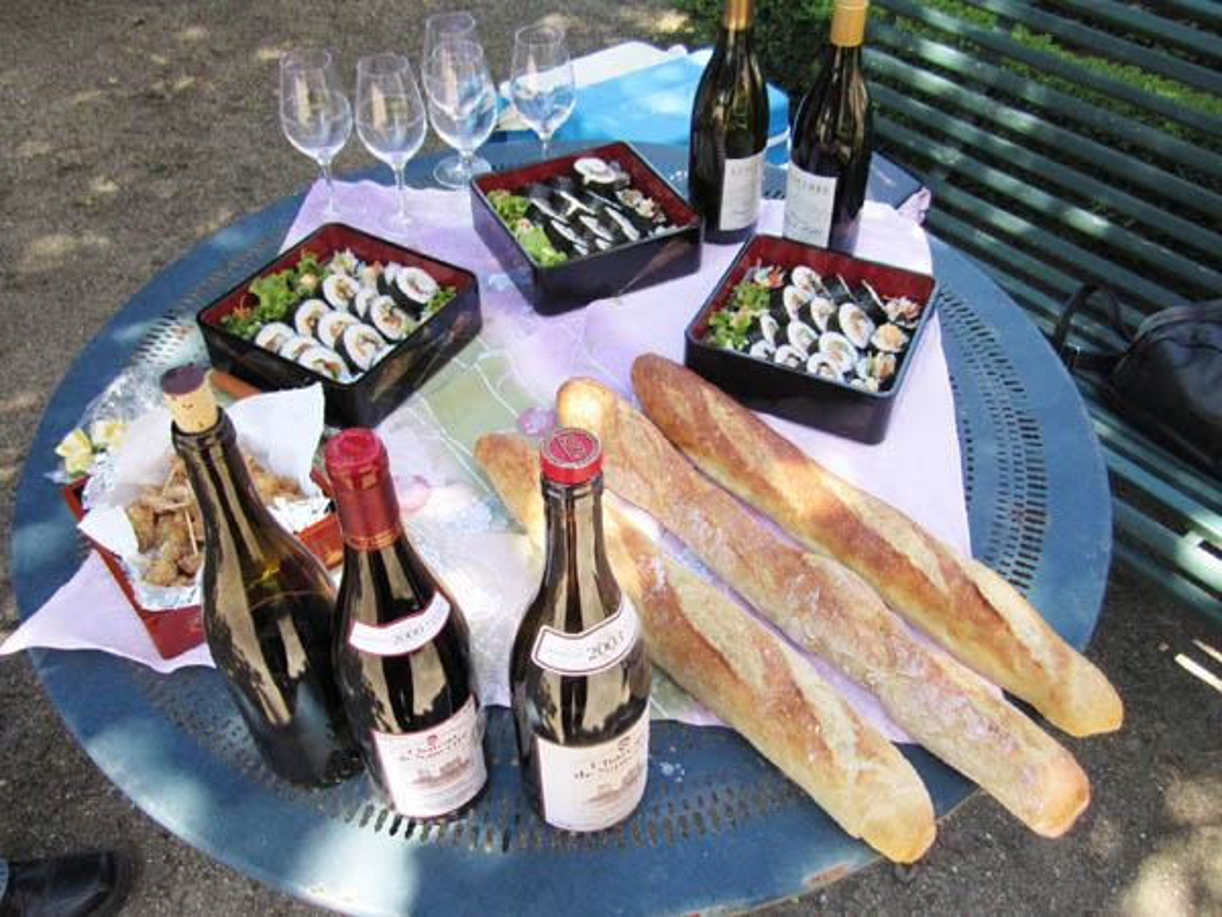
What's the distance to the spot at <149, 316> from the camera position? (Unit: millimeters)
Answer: It's 1358 millimeters away.
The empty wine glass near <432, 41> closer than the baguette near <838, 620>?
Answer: No
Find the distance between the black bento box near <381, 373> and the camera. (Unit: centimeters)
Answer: The black bento box near <381, 373> sits about 118.1 centimeters away.
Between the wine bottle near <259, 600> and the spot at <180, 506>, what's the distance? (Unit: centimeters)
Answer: About 14.6 centimeters apart.
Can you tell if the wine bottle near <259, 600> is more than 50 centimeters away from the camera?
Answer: Yes
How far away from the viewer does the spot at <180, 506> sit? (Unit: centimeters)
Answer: About 102.9 centimeters from the camera.
